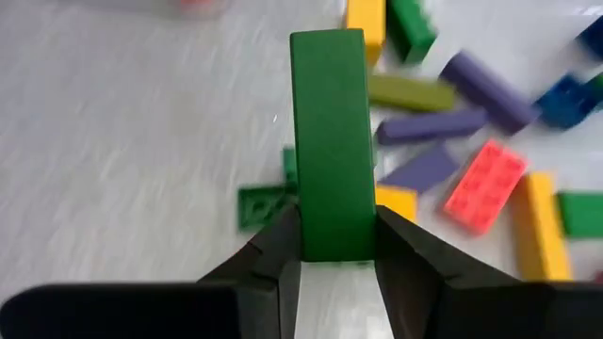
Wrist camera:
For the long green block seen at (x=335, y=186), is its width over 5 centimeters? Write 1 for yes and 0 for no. 0
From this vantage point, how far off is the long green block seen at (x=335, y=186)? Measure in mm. about 93 millimeters
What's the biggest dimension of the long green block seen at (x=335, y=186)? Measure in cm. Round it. about 7 centimeters
